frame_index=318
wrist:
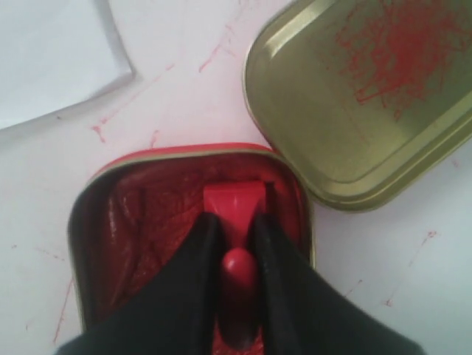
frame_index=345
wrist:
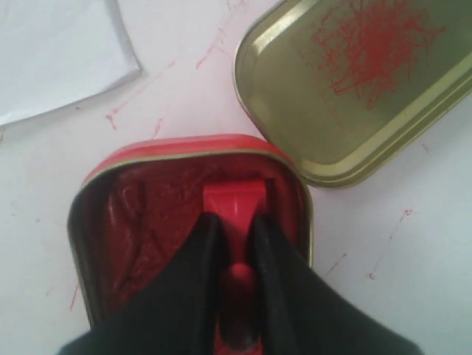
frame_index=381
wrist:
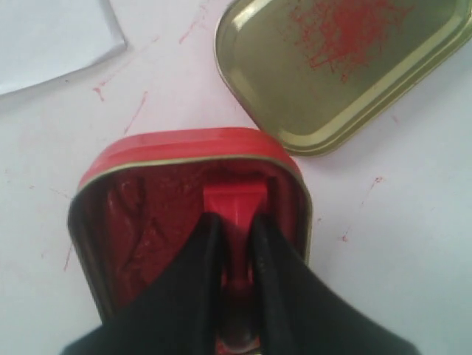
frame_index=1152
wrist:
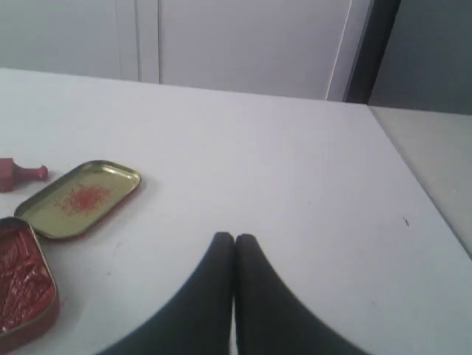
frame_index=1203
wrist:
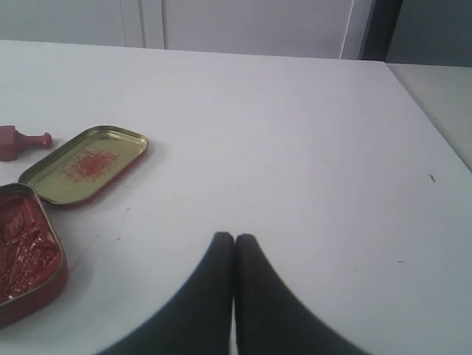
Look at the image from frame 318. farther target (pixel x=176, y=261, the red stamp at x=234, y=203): red stamp at x=234, y=203
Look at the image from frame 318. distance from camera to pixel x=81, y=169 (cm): 13
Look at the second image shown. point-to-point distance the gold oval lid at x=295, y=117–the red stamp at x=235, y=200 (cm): 7
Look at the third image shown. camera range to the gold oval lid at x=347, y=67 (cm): 19
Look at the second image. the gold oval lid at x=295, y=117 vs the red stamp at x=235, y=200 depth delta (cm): 6
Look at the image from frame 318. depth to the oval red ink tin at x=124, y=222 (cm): 13
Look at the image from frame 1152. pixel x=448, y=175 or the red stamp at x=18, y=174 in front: red stamp at x=18, y=174
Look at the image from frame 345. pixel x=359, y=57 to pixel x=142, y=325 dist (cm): 15
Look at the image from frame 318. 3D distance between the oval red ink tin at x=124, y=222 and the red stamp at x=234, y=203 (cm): 4
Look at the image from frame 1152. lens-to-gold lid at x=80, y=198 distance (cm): 41
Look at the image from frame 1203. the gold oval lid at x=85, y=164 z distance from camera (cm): 40
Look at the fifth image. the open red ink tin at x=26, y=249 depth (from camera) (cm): 29
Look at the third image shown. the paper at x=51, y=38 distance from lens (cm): 16
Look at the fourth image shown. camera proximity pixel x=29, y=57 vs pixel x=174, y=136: pixel x=174, y=136
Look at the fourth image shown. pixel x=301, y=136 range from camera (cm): 59
